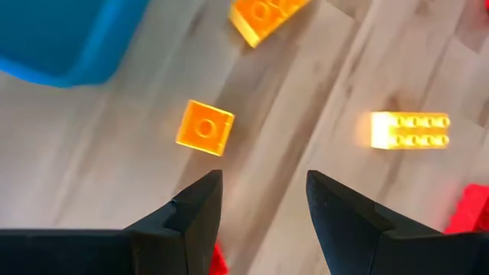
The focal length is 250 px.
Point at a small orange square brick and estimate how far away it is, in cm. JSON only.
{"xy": [206, 125], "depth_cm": 18.0}
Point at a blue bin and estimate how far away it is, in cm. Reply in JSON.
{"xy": [65, 37], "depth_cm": 16.6}
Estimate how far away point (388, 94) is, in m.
0.23
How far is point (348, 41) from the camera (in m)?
0.22
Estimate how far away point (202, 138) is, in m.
0.18
